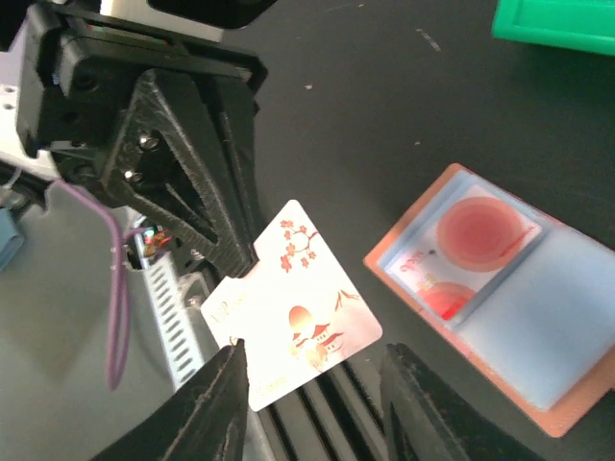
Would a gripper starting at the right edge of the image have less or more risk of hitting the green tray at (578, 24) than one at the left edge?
more
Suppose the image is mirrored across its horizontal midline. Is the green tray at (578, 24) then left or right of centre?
right
